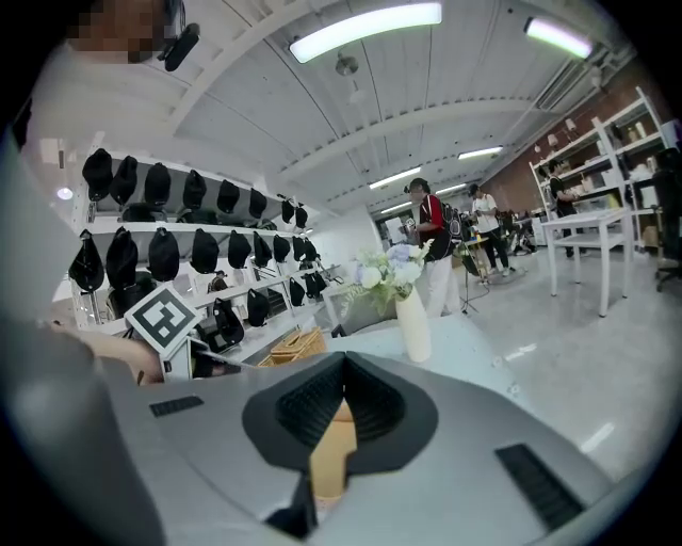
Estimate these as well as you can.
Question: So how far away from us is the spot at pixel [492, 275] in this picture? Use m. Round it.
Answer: 2.3 meters.

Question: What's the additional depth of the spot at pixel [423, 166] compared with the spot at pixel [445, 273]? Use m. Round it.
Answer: 1.9 meters.

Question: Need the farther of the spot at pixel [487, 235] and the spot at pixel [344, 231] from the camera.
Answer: The spot at pixel [344, 231].

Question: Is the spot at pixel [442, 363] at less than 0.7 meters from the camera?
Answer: Yes.

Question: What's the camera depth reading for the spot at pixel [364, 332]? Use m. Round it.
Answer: 1.0 meters.

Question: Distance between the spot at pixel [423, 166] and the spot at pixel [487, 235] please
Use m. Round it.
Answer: 2.4 meters.

